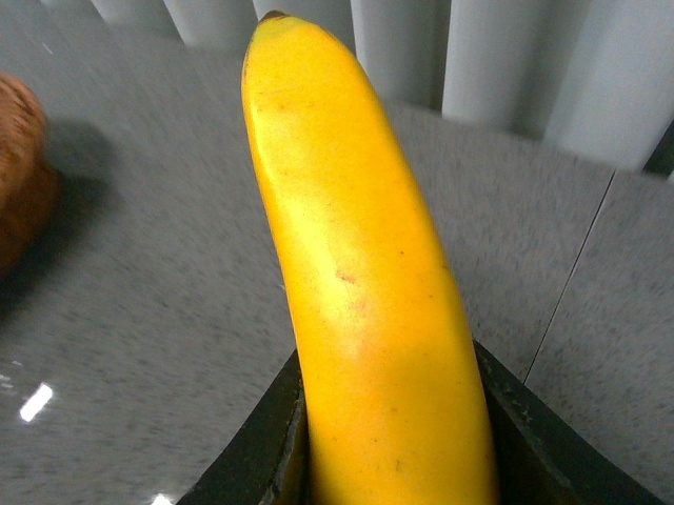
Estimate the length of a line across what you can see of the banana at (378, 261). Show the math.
True span ≈ 3.1 cm
Endpoints: (284, 278), (442, 250)
Apparent span = √((442 - 284)² + (278 - 250)²) = 160 px
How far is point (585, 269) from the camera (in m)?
0.26
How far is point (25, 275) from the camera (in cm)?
32.7
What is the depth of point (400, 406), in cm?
6.7
